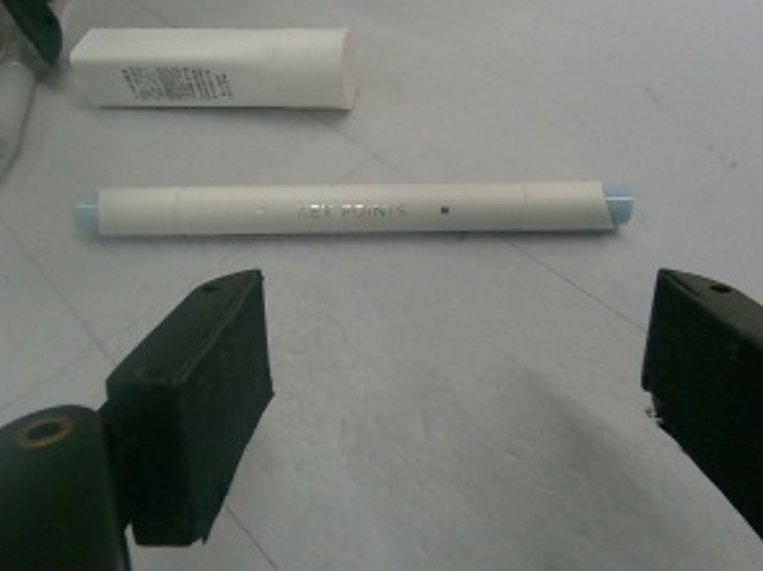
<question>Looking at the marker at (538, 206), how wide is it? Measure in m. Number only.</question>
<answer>0.012</answer>
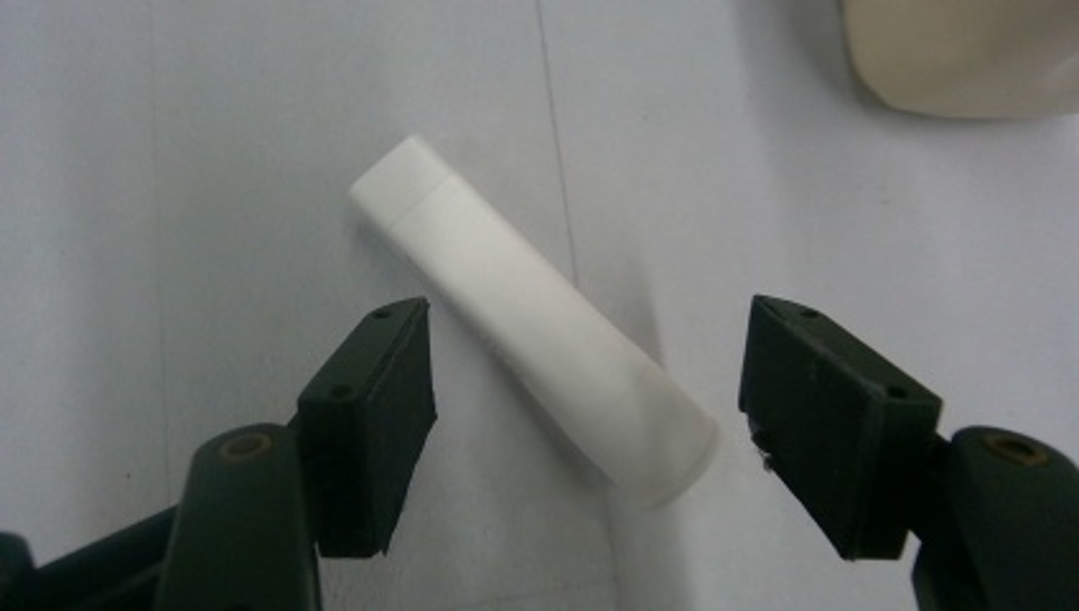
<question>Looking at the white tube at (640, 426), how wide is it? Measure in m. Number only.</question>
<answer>0.020</answer>
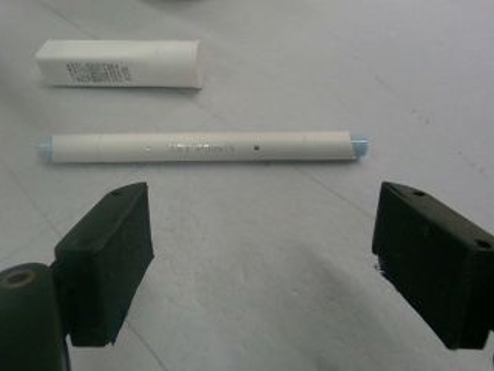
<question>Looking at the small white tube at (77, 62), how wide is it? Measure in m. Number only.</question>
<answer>0.023</answer>
